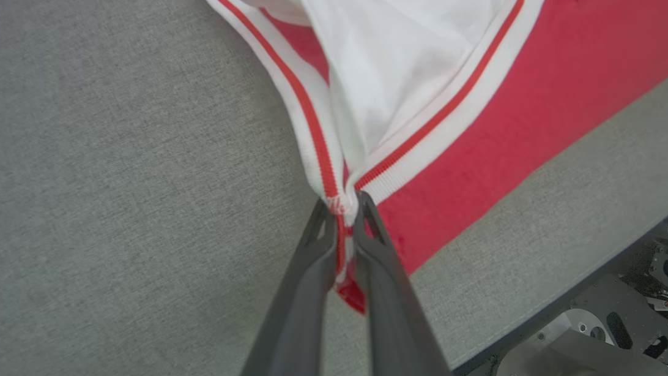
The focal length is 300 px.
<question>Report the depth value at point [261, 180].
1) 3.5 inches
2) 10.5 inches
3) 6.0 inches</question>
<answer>3</answer>
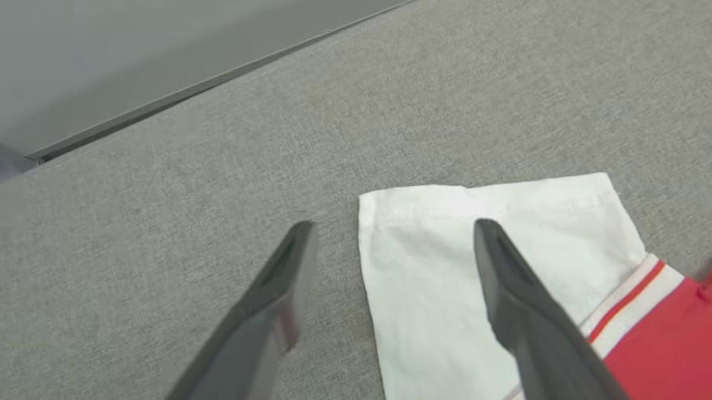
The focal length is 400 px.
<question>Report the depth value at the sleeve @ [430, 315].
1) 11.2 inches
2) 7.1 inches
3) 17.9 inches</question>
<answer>2</answer>
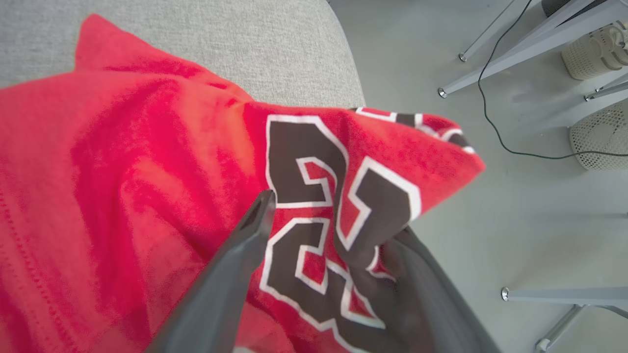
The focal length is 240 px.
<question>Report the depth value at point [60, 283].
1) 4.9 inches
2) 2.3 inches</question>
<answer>1</answer>
